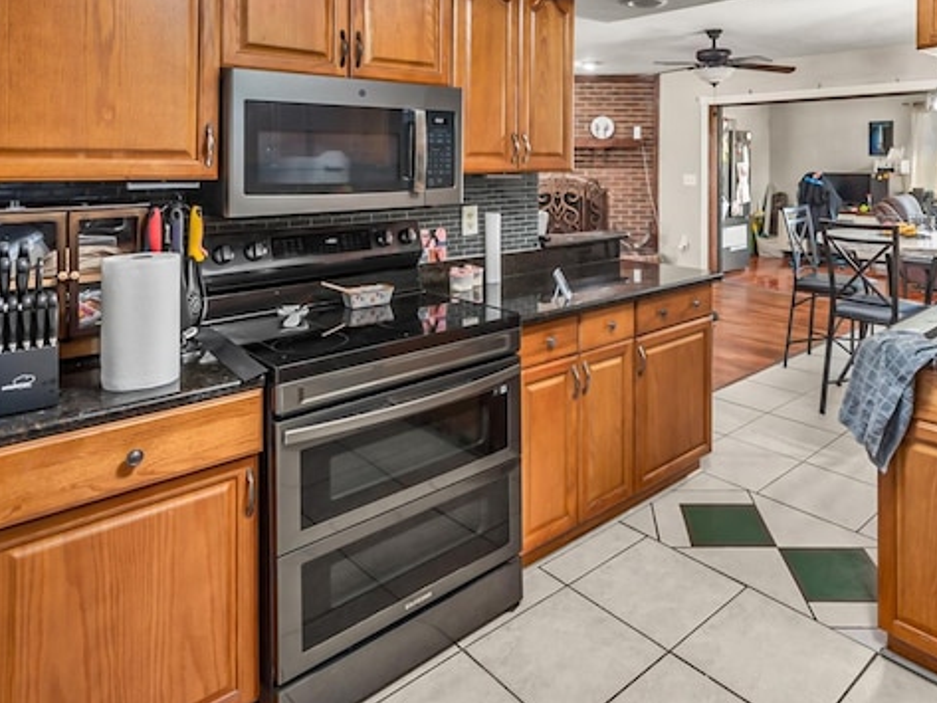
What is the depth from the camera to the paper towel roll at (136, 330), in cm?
161.1
